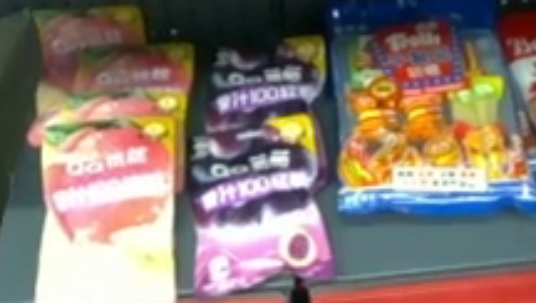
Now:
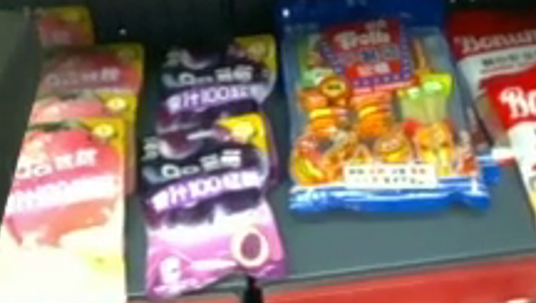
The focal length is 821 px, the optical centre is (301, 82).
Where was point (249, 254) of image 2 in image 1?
[296, 254]
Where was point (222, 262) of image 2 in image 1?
[269, 261]
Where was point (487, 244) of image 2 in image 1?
out of view
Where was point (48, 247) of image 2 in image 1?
[99, 243]
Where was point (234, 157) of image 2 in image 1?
[283, 157]
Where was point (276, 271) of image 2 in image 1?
[324, 272]
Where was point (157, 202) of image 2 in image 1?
[206, 201]
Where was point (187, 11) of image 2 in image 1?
[238, 11]
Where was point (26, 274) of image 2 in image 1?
[77, 269]
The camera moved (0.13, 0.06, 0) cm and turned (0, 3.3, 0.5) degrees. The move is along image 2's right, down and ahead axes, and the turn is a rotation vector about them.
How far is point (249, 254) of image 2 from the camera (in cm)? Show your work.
Same point in image 1: (296, 254)
Lens distortion: small
Without the rotation = (296, 254) rotated by (0, -3.3, -0.5) degrees = (250, 255)
Shift in x = 250 - 249 = 1 px, too small to triangulate
Depth: about 66.3 cm
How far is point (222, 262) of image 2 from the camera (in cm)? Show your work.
Same point in image 1: (269, 261)
Lens distortion: small
Without the rotation = (269, 261) rotated by (0, -3.3, -0.5) degrees = (223, 262)
Shift in x = 223 - 222 = 1 px, too small to triangulate
Depth: about 65.9 cm
